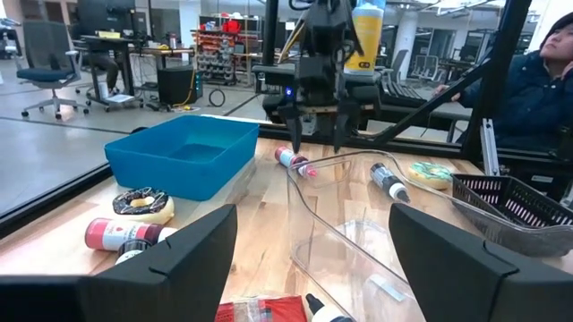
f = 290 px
**Question:** Where's the chocolate-iced doughnut located at <141, 205> relative to the claw, left or right?
a: right
b: left
**Answer:** b

**Question:** Please tell me the depth of the black basket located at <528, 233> as seen from the camera.
a: 19.7in
b: 13.9in
**Answer:** b

**Question:** Along the approach vector, what's the offset from the TCP to the chocolate-iced doughnut located at <141, 205>?
a: 9.4in
b: 4.8in
**Answer:** a

**Question:** Work out how far left or right the black basket is from the claw.
a: 11.2in to the right
b: 11.2in to the left
**Answer:** a

**Question:** Do the fingers need to come up or go down in the wrist cam's view to aim at the black basket?
a: down
b: up
**Answer:** a

